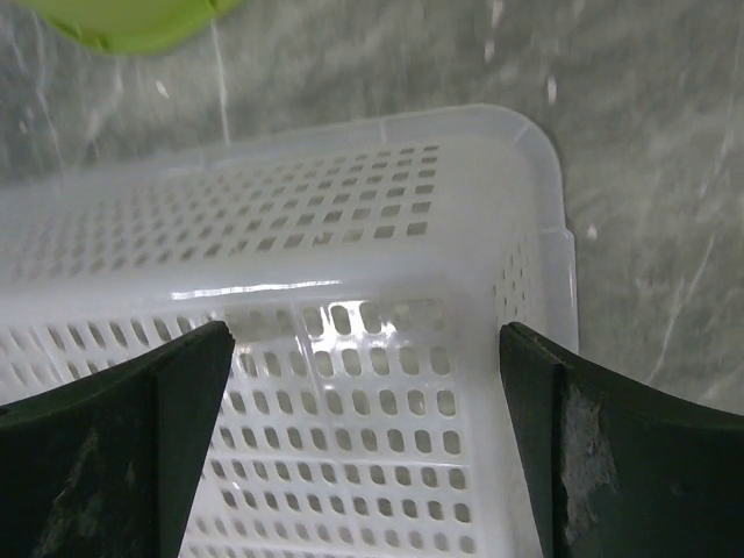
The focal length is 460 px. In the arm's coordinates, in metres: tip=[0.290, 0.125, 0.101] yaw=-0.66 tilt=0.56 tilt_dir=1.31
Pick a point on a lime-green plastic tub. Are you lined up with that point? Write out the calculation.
Lime-green plastic tub: at (109, 26)
Going straight down, the gripper lands at: (371, 327)
Error right in the image ≈ -0.143 m
Error up in the image ≈ 0.101 m
Image right, in the arm's axes = (cos(yaw), sin(yaw)) = (cos(-0.66), sin(-0.66)) = (0.790, -0.613)
Image up, in the arm's axes = (-sin(yaw), cos(yaw)) = (0.613, 0.790)
Move = error right · image right + error up · image up = -0.143 · (0.790, -0.613) + 0.101 · (0.613, 0.790) = (-0.051, 0.167) m
Target = tip + move = (0.290, 0.125) + (-0.051, 0.167) = (0.239, 0.292) m
Length of the move = √((-0.051)² + 0.167²) = 0.175 m
Lined up (within 0.02 m)? 0.175 ≥ 0.02, so no
